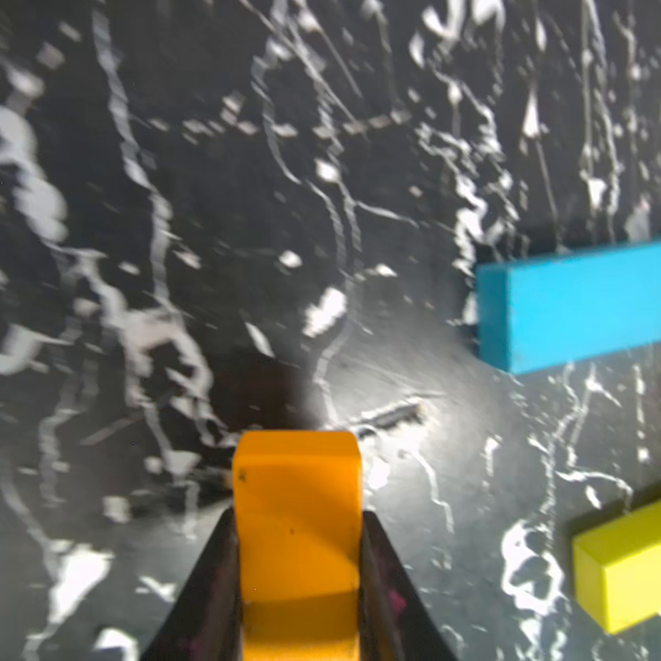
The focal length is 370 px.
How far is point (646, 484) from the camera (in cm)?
14.3
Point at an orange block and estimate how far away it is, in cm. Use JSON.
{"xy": [297, 471], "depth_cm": 7.6}
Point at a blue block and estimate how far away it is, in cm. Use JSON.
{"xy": [595, 301], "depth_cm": 10.6}
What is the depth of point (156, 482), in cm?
10.3
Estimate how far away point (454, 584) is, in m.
0.131
